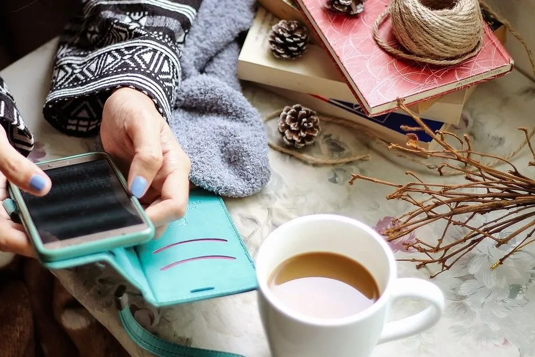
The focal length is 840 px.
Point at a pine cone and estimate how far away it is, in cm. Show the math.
Position in the image: (299, 125)
Edge pixels: (292, 106), (305, 145)
Size in the image = sqrt((305 - 292)^2 + (145 - 106)^2) = 41 px
Actual size: about 3.2 cm
Depth = focal length * actual size / size in the image = 840 * 3.2 / 41 = 65.6 cm
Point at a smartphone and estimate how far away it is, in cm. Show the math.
Position in the image: (82, 210)
Edge pixels: (18, 208), (145, 213)
Size in the image = sqrt((145 - 18)^2 + (213 - 208)^2) = 127 px
Actual size: about 8.2 cm
Depth = focal length * actual size / size in the image = 840 * 8.2 / 127 = 54.2 cm
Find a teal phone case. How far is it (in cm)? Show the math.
Position in the image: (184, 257)
Edge pixels: (44, 265), (245, 248)
Size in the image = sqrt((245 - 44)^2 + (265 - 248)^2) = 202 px
Actual size: about 13.4 cm
Depth = focal length * actual size / size in the image = 840 * 13.4 / 202 = 55.7 cm
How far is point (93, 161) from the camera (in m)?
0.592
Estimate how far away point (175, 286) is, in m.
0.542
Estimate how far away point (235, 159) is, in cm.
64.1
